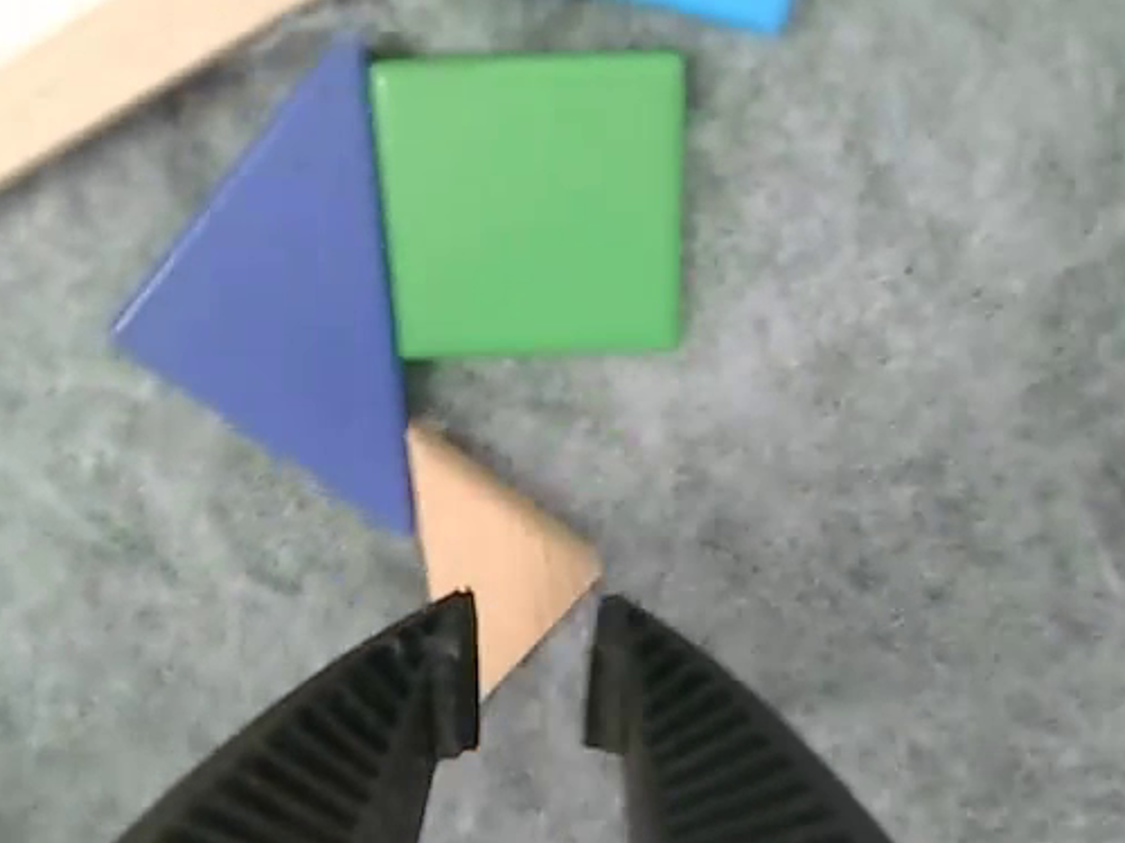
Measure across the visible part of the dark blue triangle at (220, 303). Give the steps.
True size ≈ 3.2 cm
Opposite edges: (117, 316), (386, 284)
Size in pixels = sqrt((386 - 117)^2 + (316 - 284)^2) = 271 px
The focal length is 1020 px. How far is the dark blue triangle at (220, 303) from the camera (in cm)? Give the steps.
Distance = focal length * true size / size in pixels = 1020 * 3.2 / 271 = 12.0 cm
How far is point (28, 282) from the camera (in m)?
0.13
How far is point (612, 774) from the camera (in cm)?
16.4
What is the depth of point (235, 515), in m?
0.14
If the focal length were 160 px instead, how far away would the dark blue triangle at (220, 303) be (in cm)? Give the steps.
Distance = focal length * true size / size in pixels = 160 * 3.2 / 271 = 1.9 cm
